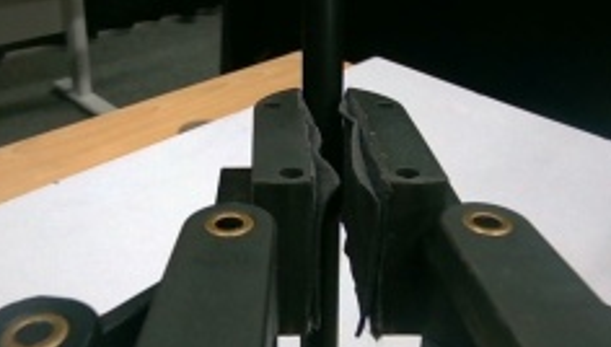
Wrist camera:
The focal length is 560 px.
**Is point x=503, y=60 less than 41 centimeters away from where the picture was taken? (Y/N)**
N

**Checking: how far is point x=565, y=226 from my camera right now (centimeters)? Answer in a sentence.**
Relative to the camera, point x=565, y=226 sits at a depth of 40.6 centimeters.

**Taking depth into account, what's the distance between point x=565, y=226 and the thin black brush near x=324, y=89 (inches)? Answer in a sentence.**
Between point x=565, y=226 and the thin black brush near x=324, y=89, the distance is 14.2 inches.

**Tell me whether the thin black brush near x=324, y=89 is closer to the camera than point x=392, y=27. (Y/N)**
Y

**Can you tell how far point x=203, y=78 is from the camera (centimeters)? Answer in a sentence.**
Looking through the camera, point x=203, y=78 is about 216.1 centimeters away.

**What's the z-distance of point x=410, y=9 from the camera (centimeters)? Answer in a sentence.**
Along the camera's viewing axis, point x=410, y=9 is 102.0 centimeters out.

